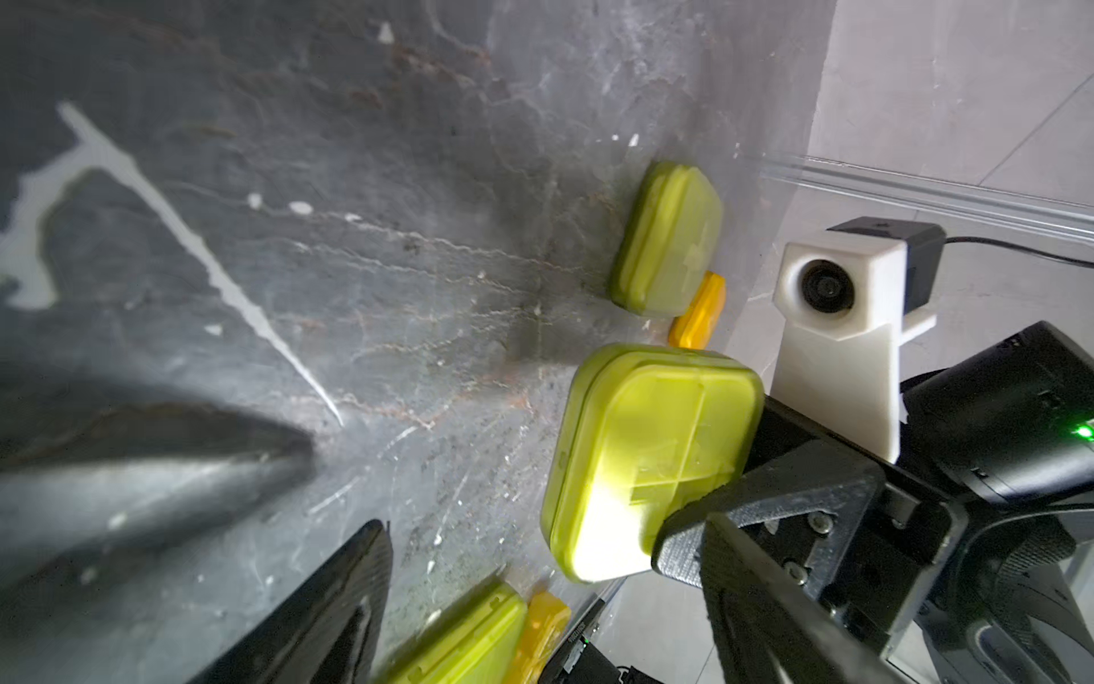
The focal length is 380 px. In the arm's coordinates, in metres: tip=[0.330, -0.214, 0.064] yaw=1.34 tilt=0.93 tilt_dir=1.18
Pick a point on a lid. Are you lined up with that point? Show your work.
Lid: pixel (662, 409)
Where the gripper would land if lowered vertically: (419, 442)
Error right in the image: about 0.045 m
Error up in the image: about 0.014 m
Image right, in the arm's axes = (cos(yaw), sin(yaw)) = (cos(1.34), sin(1.34)) = (0.229, 0.973)
Image up, in the arm's axes = (-sin(yaw), cos(yaw)) = (-0.973, 0.229)
Move = error right * image right + error up * image up = 0.045 * (0.229, 0.973) + 0.014 * (-0.973, 0.229) = (-0.003, 0.047) m
New position = tip + move = (0.330, -0.214) + (-0.003, 0.047) = (0.327, -0.167) m
Distance to move = sqrt((-0.003)^2 + 0.047^2) = 0.047 m
Lined up (within 0.02 m)? 0.047 >= 0.02, so no
